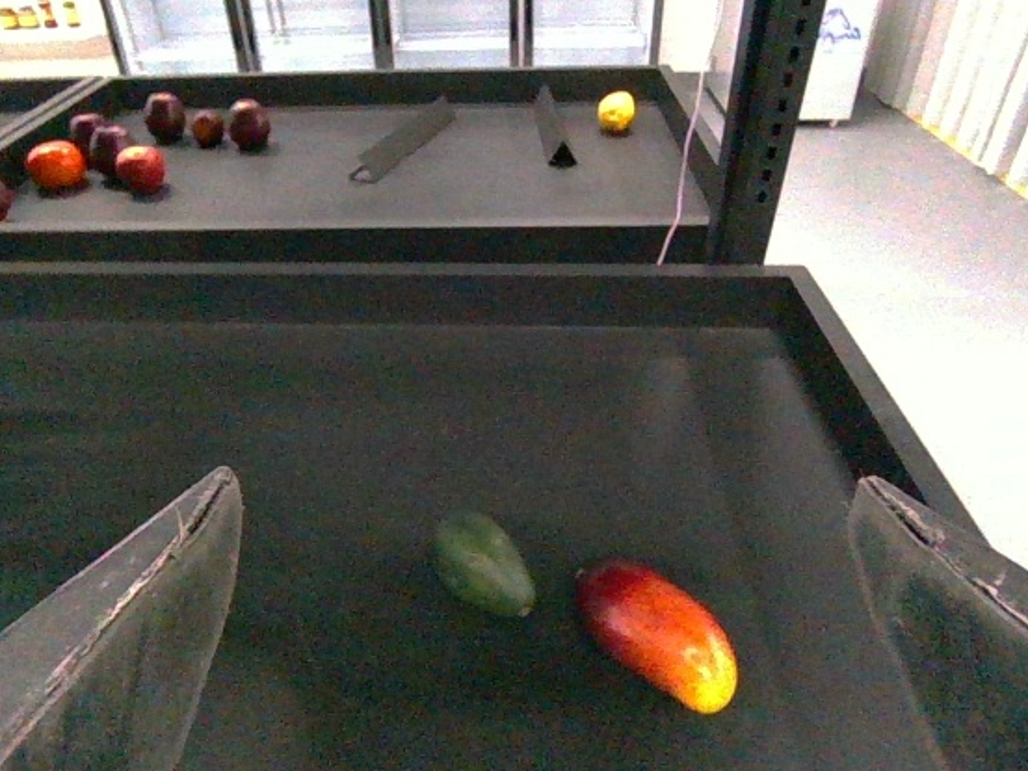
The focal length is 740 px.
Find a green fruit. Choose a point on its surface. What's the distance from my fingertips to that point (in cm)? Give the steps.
Where the fingertips would meet: at (541, 500), depth ≈ 10.0 cm
Green fruit: at (484, 565), depth ≈ 52.9 cm
Ahead = object depth - fingertip depth = 52.9 - 10.0 = 42.9 cm
Right of the fingertips ≈ -0.7 cm
Down from the fingertips ≈ 14.3 cm
Distance = sqrt(ahead^2 + right^2 + down^2) = sqrt(42.9^2 + (-0.7)^2 + 14.3^2) = 45.2 cm
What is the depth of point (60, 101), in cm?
136.7
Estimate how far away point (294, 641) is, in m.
0.52
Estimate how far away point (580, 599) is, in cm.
52.3
